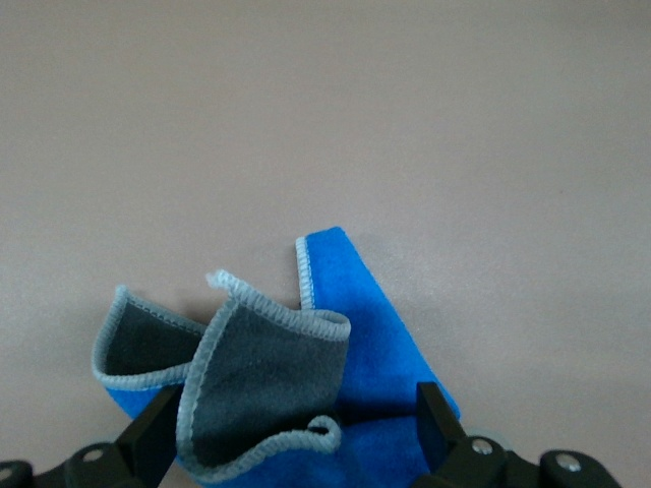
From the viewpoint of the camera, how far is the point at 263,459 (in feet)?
0.411

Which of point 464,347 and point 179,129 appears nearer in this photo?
point 464,347

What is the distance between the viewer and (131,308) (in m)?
0.186

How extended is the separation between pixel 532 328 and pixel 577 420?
0.165ft

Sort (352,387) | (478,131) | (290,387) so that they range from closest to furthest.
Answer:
(290,387) → (352,387) → (478,131)

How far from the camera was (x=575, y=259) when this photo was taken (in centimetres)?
21.6

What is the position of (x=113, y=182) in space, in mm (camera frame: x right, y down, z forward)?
(-124, -36, 225)

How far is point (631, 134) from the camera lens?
9.00 inches

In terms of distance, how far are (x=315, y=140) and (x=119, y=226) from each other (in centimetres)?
12.2

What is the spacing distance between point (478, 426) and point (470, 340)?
0.044 metres

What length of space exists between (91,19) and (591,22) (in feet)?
1.023

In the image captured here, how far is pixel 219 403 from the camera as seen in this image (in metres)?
0.128

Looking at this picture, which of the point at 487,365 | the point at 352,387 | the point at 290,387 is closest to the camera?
the point at 290,387

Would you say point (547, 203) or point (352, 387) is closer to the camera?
point (352, 387)

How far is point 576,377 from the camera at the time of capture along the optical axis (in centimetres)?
20.5

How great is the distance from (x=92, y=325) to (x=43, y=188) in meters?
0.086

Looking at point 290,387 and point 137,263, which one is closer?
point 290,387

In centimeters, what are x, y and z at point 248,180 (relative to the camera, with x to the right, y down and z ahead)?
(-4.5, -3.7, 22.5)

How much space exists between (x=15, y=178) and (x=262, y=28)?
6.73 inches

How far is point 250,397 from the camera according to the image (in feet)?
0.444

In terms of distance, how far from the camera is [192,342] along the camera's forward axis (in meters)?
0.202

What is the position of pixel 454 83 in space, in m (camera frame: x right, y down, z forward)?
(0.076, -0.097, 0.235)

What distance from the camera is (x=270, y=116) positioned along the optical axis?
0.761 ft
